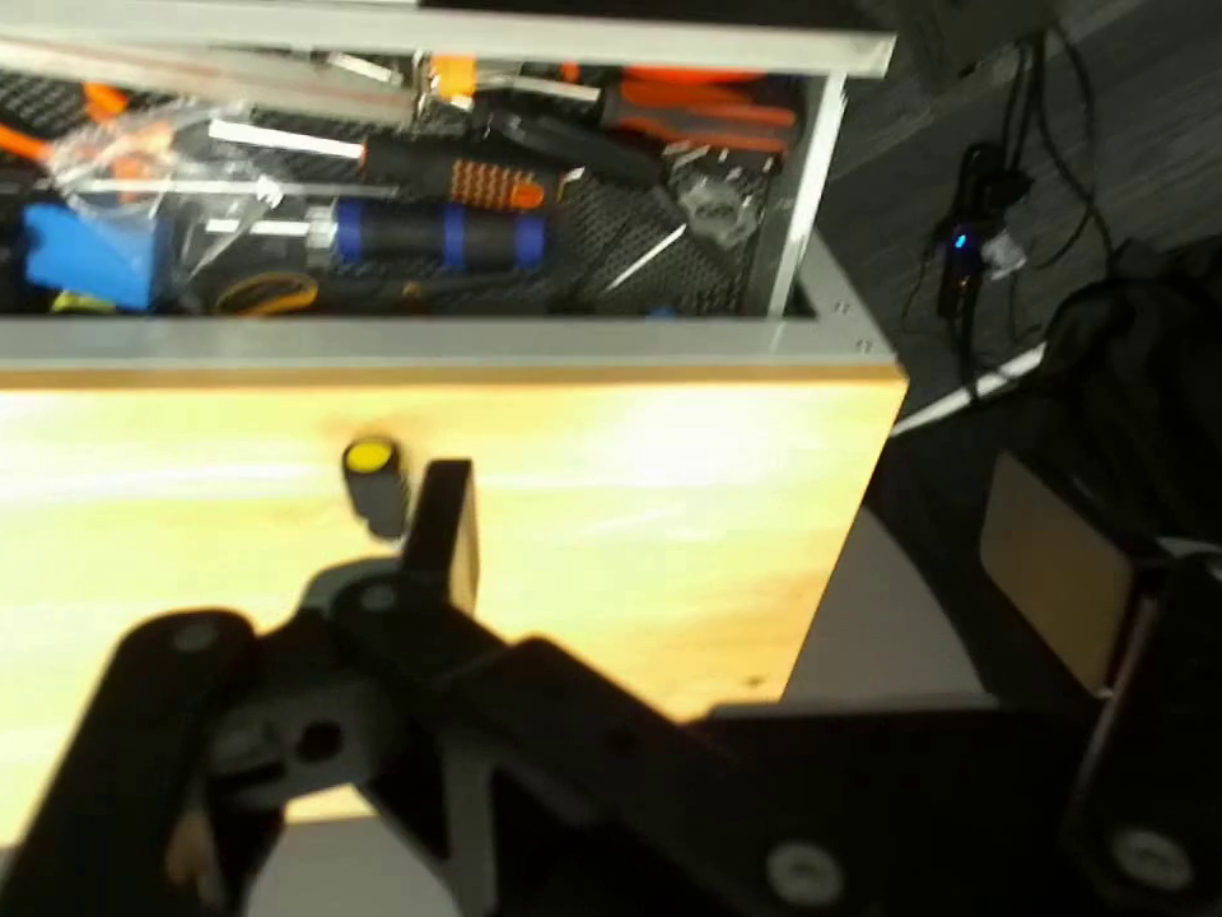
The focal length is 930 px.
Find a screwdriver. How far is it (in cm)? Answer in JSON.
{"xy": [448, 170], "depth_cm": 51.5}
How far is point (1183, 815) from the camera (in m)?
0.074
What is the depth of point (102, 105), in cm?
46.7
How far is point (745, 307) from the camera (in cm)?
61.2
